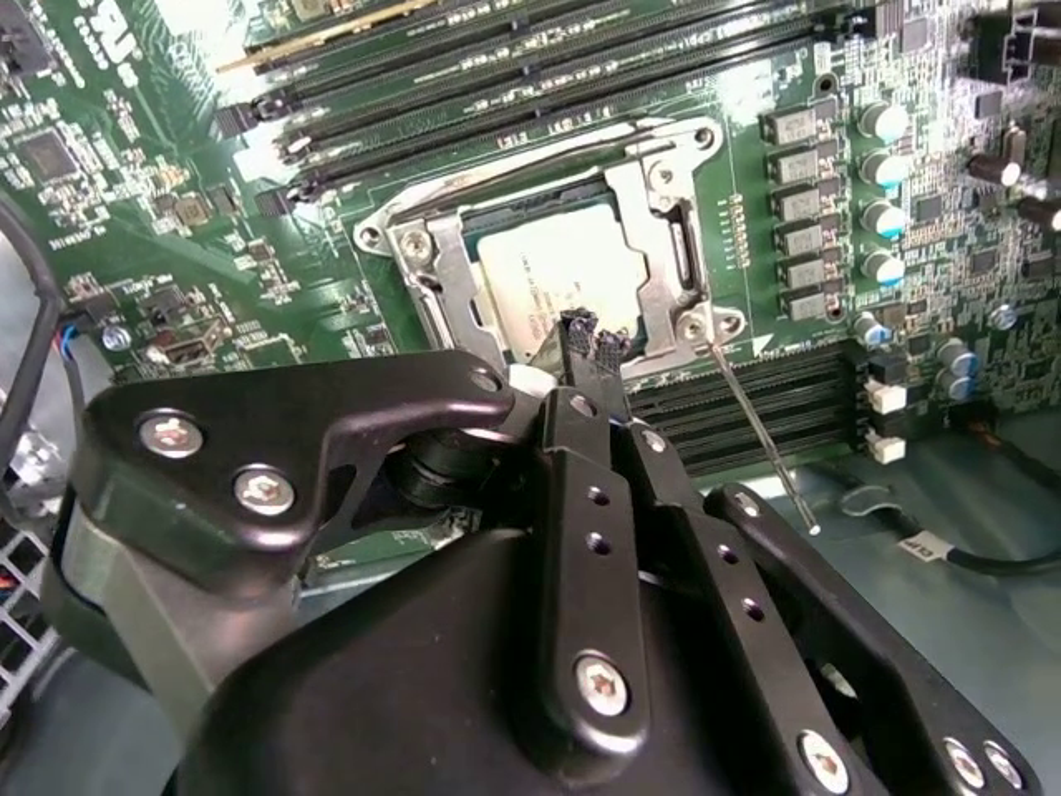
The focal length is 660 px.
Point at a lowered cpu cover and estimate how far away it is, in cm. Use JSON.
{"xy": [672, 249], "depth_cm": 18.2}
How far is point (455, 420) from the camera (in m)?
0.11
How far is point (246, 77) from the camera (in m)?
0.16
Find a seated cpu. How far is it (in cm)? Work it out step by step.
Pixel: (531, 282)
Endpoints: (492, 299), (643, 261)
Size in the image = √((643 - 492)² + (299 - 261)²) = 156 px
True size ≈ 4.4 cm
Distance from the camera = focal length × true size / size in the image = 660 × 4.4 / 156 = 18.6 cm
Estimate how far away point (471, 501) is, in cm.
11.5
